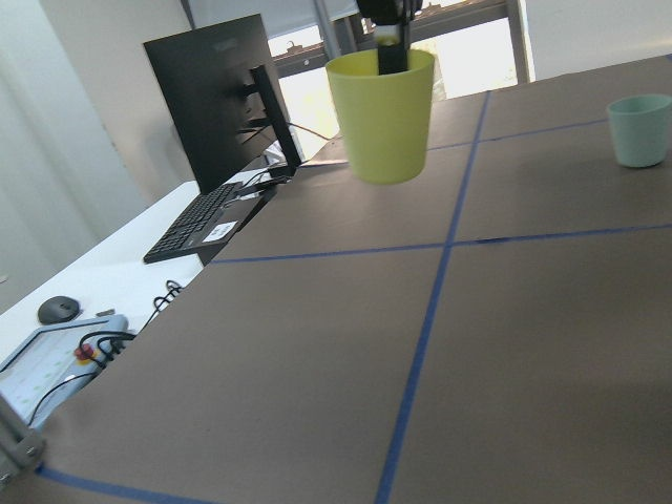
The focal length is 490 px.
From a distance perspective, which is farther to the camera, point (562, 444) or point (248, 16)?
point (248, 16)

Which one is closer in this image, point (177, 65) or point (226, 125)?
point (177, 65)

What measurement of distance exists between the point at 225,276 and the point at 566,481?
547mm

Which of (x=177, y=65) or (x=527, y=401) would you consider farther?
(x=177, y=65)

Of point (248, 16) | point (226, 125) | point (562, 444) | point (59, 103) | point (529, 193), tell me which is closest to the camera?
point (562, 444)

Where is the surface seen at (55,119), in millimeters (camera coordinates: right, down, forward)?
(-1262, -606, 2183)

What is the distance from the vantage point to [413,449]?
384 millimetres

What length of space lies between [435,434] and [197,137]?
839 mm

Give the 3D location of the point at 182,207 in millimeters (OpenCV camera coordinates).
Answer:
(-468, -142, 1482)

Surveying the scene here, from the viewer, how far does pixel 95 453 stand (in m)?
0.484

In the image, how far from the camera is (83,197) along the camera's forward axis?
2.353 metres

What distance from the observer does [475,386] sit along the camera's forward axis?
1.383ft

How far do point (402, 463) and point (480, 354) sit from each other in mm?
132

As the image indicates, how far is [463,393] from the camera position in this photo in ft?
1.376

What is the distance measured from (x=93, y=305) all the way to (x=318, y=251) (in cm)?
59.3

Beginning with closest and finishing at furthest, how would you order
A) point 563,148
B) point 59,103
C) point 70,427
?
point 70,427, point 563,148, point 59,103

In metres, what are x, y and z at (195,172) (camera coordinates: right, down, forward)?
(-0.294, -0.171, 1.023)

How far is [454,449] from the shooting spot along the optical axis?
1.226ft

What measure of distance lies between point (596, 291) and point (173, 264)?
886 millimetres

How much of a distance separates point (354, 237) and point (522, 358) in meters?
0.354

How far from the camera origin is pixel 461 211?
714mm

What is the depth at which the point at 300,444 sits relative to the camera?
1.380 feet

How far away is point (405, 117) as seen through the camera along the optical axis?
350mm
